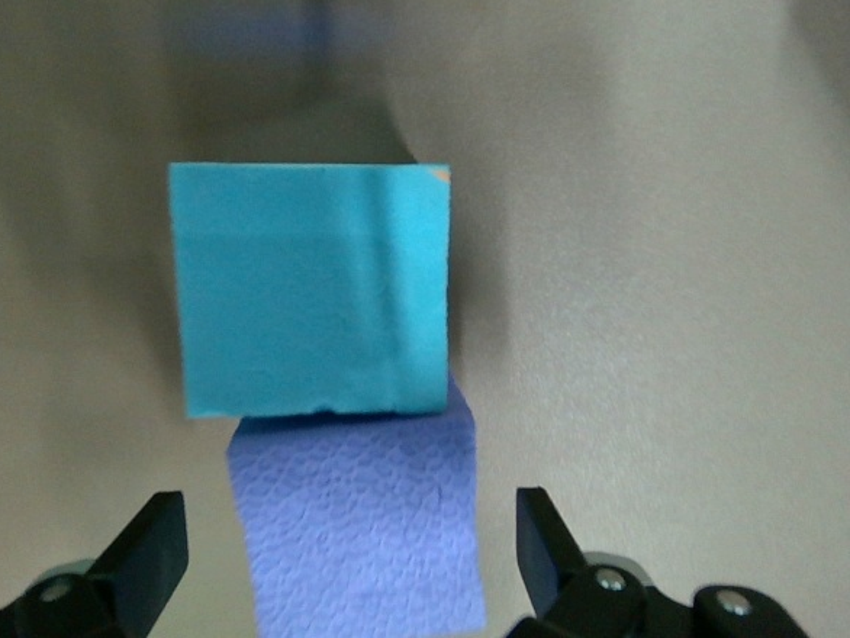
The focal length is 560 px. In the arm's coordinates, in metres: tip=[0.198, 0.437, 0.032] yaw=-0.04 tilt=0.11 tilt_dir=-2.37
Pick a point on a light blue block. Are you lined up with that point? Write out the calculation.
Light blue block: pixel (314, 264)
Where the gripper would land: (352, 496)
Gap right in the picture ≈ -0.004 m
Gap up in the picture ≈ 0.072 m
Picture right, in the arm's axes = (cos(yaw), sin(yaw)) = (cos(-0.04), sin(-0.04)) = (0.999, -0.040)
Picture up, in the arm's axes = (-sin(yaw), cos(yaw)) = (0.040, 0.999)
Move = gap right × picture right + gap up × picture up = -0.004 × (0.999, -0.040) + 0.072 × (0.040, 0.999) = (-0.001, 0.072) m
Target = tip + move = (0.198, 0.437) + (-0.001, 0.072) = (0.197, 0.509) m
Length of the move = √((-0.001)² + 0.072²) = 0.072 m
Lined up (within 0.02 m)? 0.072 ≥ 0.02, so no
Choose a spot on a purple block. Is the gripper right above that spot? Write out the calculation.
Purple block: pixel (359, 503)
Where the gripper would land: (352, 496)
Gap right in the picture ≈ 0.006 m
Gap up in the picture ≈ 0.012 m
Picture right, in the arm's axes = (cos(yaw), sin(yaw)) = (cos(-0.04), sin(-0.04)) = (0.999, -0.040)
Picture up, in the arm's axes = (-sin(yaw), cos(yaw)) = (0.040, 0.999)
Move = gap right × picture right + gap up × picture up = 0.006 × (0.999, -0.040) + 0.012 × (0.040, 0.999) = (0.006, 0.012) m
Target = tip + move = (0.198, 0.437) + (0.006, 0.012) = (0.204, 0.449) m
Length of the move = √(0.006² + 0.012²) = 0.013 m
Lined up (within 0.02 m)? 0.013 < 0.02, so yes
